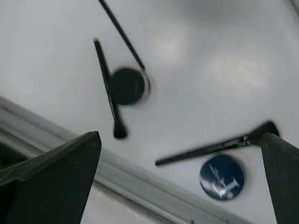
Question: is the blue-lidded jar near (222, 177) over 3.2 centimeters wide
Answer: yes

